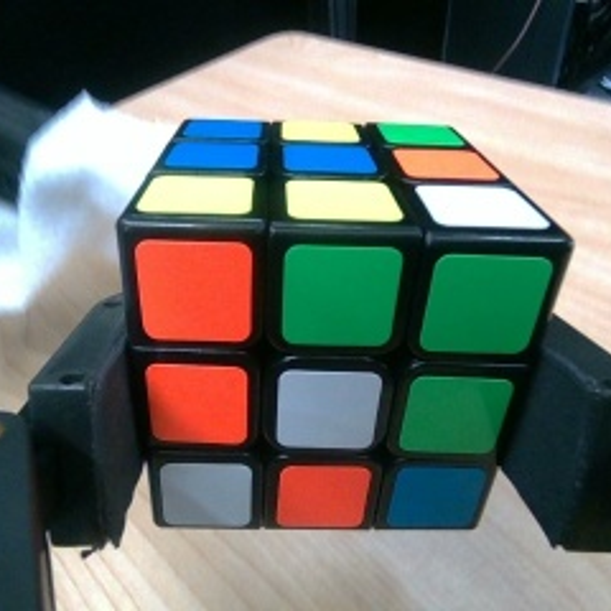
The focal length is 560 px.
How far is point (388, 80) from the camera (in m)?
0.41
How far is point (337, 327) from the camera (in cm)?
7.4
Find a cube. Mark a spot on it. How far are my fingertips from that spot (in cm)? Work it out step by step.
Where the fingertips would meet: pixel (302, 337), depth ≈ 11.2 cm
Cube: pixel (327, 322), depth ≈ 7.3 cm
Forward = object depth - fingertip depth = 7.3 - 11.2 = -3.9 cm
Right of the fingertips ≈ 0.0 cm
Down from the fingertips ≈ -0.4 cm
Total distance = √(forward² + right² + down²) = √((-3.9)² + 0.0² + (-0.4)²) = 3.9 cm
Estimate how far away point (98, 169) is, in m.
0.15
